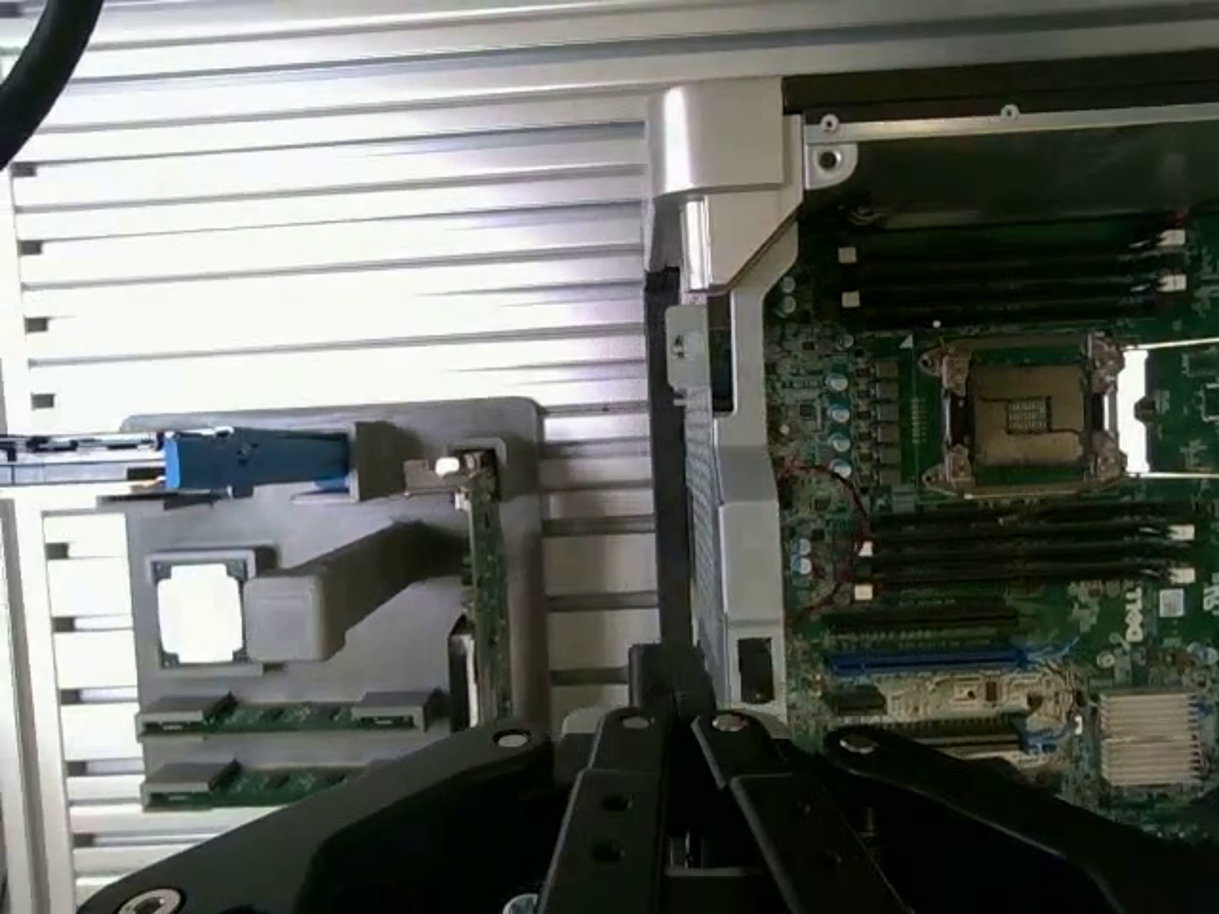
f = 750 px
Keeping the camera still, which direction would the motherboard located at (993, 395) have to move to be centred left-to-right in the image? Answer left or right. left
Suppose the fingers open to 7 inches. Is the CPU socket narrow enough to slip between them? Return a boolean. true
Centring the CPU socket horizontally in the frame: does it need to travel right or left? left
